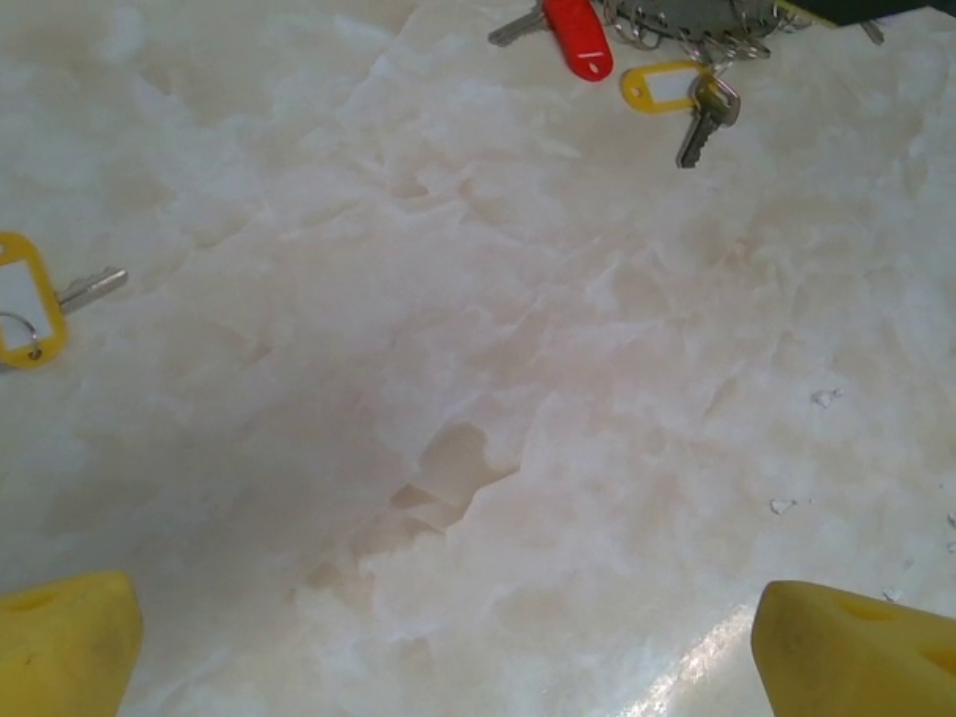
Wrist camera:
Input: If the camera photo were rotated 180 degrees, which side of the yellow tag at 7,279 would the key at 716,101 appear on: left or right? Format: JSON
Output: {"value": "left"}
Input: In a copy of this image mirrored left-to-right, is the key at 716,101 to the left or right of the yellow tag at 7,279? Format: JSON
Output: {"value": "left"}
